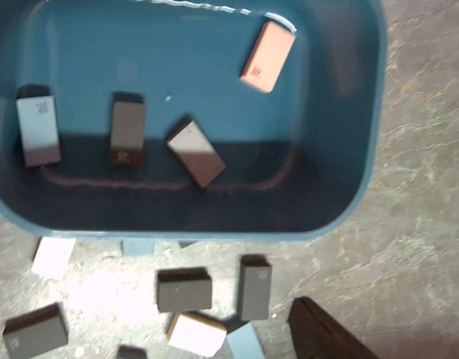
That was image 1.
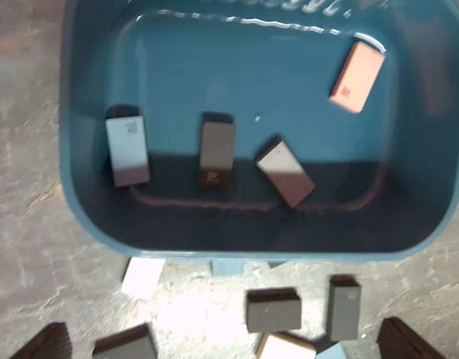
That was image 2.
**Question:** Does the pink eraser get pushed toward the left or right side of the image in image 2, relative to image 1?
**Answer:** Right

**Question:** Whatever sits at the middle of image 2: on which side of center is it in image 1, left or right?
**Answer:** Left

